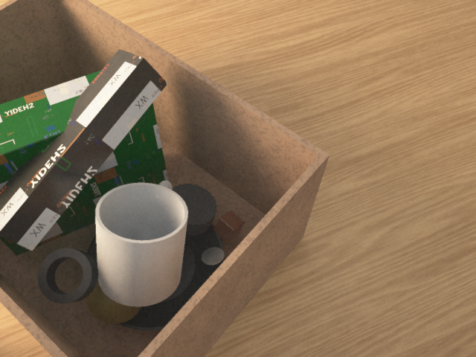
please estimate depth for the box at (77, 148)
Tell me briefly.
The box at (77, 148) sits about 40.2 cm away.
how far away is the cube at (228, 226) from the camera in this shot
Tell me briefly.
Close to 51.0 cm.
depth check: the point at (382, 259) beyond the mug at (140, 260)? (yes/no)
Yes
